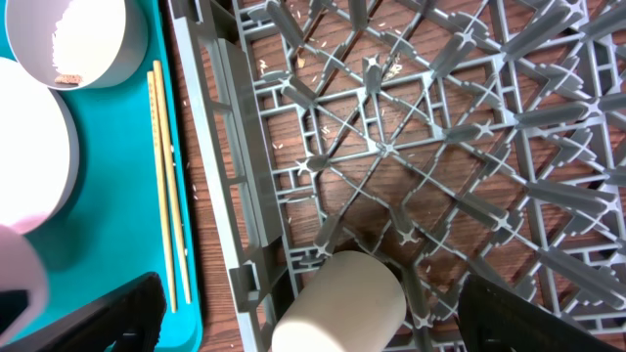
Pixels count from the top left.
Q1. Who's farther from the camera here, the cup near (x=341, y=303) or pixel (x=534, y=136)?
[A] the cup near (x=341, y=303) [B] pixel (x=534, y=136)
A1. [B]

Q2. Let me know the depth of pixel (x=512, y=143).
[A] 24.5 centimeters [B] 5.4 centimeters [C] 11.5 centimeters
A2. [A]

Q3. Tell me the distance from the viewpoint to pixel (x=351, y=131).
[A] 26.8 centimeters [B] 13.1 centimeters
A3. [A]

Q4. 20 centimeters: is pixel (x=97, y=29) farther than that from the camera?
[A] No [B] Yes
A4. [B]

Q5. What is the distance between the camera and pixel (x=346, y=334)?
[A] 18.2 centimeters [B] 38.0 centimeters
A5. [A]

